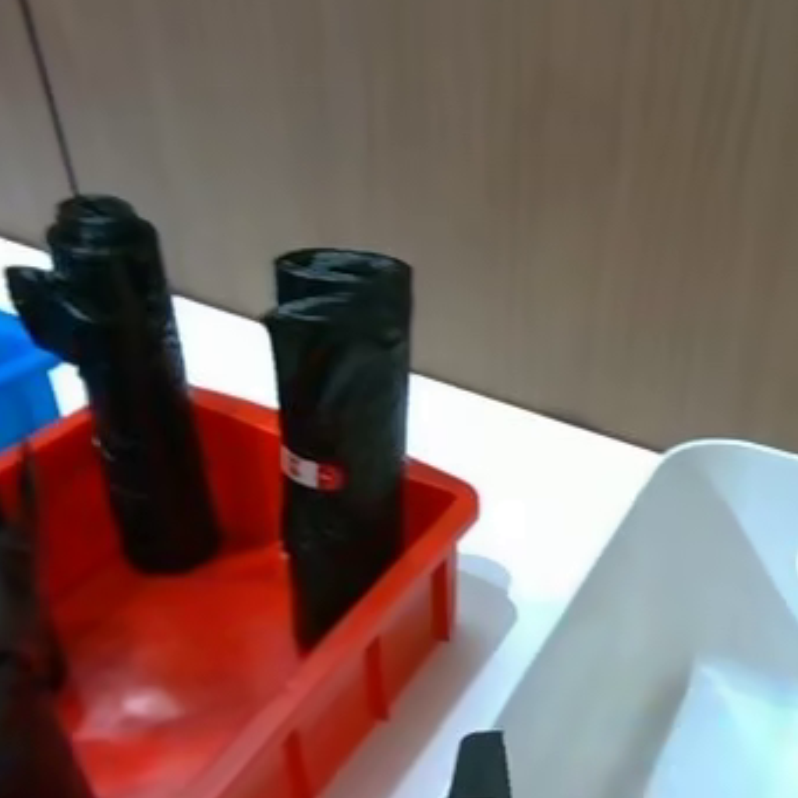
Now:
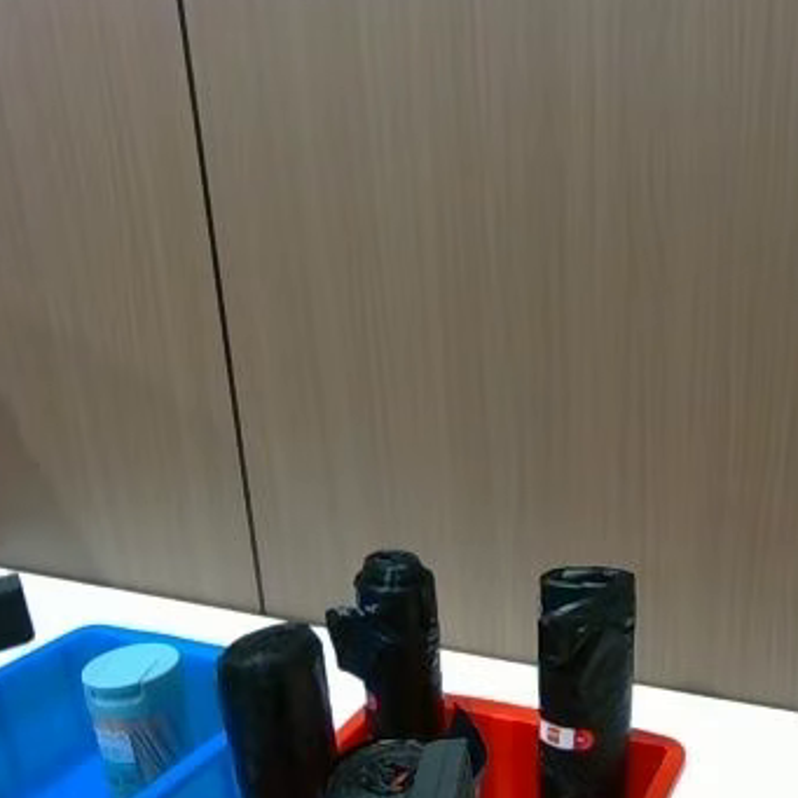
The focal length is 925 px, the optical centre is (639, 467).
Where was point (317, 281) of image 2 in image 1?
out of view
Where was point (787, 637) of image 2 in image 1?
[674, 371]
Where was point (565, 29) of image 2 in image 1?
out of view
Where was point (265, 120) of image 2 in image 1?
out of view
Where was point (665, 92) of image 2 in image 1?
out of view
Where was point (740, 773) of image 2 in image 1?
[585, 523]
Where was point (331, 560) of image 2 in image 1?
[157, 211]
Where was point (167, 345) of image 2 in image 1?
out of view
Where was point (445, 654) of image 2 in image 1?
hidden
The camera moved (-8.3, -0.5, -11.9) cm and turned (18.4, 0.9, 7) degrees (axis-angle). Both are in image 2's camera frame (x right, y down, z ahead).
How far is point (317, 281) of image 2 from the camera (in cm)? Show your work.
Same point in image 1: out of view, so can't triangulate
Depth by eye ~ 64.4 cm
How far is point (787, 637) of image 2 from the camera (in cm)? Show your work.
Same point in image 1: (674, 371)
Lens distortion: small
With the camera's turn undone = (674, 371) rotated by (-18.4, -0.9, -7) degrees = (666, 668)
Parallax in x = 666 - 787 = -121 px
Pixels from centre = 666 - 639 = 27 px
Depth = (focal length * move right - pixels from centre * move ahead) / parallax = (925 * (-8.3) - 27 * (-11.9)) / (-121) = (-7677.5 - (-321.3)) / (-121) = -7356.2 / (-121) = 60.8 cm
